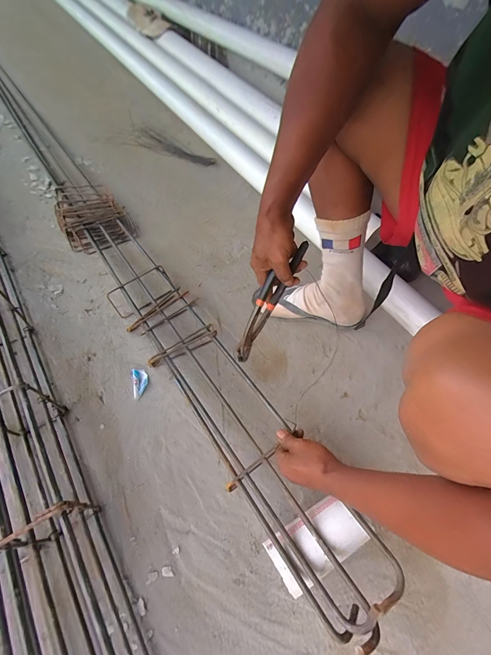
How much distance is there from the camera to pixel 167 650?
0.416m

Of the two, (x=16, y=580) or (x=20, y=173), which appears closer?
(x=16, y=580)

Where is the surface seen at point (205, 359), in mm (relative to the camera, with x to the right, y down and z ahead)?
(-87, 71, 657)

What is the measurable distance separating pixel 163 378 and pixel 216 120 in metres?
0.931

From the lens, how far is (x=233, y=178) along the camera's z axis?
3.291ft

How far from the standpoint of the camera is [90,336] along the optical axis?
0.672 m

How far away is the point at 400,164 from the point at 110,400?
0.642 metres

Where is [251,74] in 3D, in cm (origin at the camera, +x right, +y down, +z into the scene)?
(2.6, -105.2, 124.8)

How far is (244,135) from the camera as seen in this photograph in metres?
1.060

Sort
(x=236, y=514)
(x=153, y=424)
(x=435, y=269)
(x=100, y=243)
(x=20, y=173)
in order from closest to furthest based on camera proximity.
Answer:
(x=435, y=269) → (x=236, y=514) → (x=153, y=424) → (x=100, y=243) → (x=20, y=173)

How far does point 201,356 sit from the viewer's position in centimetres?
65.8

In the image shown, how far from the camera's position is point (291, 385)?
0.631m

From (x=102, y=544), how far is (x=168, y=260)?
2.035 feet

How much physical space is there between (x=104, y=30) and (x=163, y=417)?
1393mm

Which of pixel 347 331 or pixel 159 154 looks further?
pixel 159 154

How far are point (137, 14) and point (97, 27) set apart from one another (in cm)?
35.8

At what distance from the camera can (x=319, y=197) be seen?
551 millimetres

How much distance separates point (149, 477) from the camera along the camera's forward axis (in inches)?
20.69

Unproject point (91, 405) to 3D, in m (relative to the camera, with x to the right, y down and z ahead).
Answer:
(-0.301, 0.154, 0.588)

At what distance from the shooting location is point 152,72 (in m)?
1.304

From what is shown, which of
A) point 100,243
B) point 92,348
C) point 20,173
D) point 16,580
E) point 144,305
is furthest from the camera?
point 20,173

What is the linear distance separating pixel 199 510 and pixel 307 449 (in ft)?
0.736

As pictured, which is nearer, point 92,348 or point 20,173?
point 92,348
